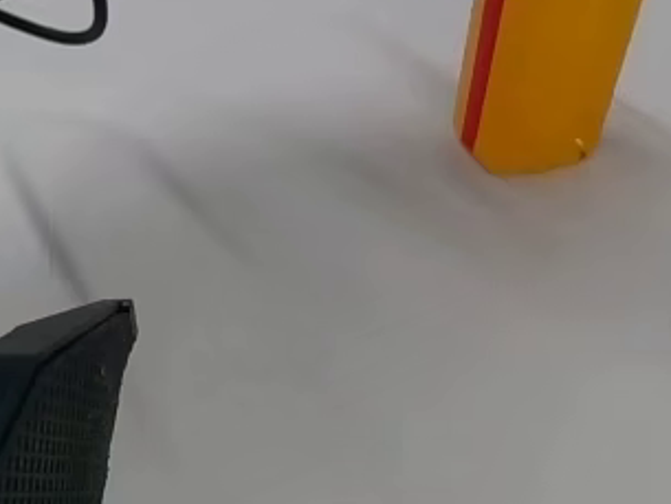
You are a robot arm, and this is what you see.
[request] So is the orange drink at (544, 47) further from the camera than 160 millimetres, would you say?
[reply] yes
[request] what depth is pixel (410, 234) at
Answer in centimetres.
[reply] 31.5 centimetres
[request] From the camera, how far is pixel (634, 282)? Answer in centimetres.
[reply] 29.8 centimetres
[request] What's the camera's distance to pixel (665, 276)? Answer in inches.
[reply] 11.9 inches
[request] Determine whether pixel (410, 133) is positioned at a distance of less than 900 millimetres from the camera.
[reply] yes
